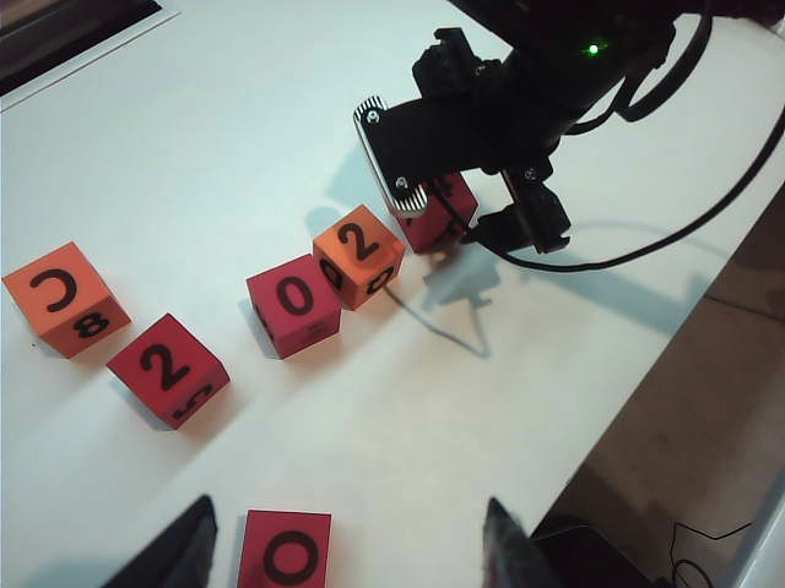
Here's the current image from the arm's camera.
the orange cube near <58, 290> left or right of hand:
left
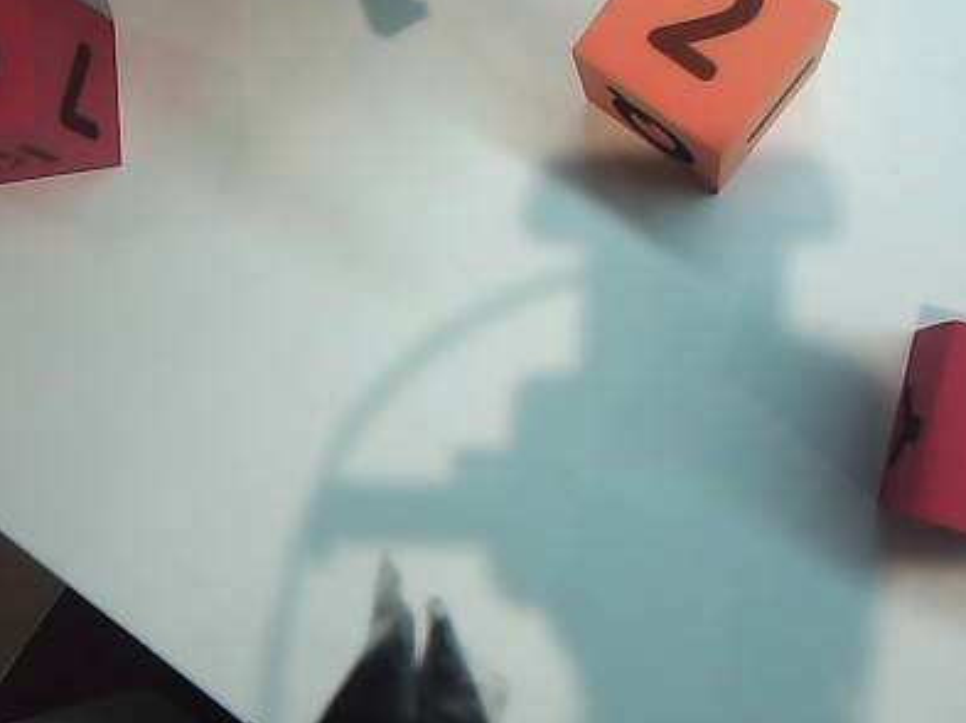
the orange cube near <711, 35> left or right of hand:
right
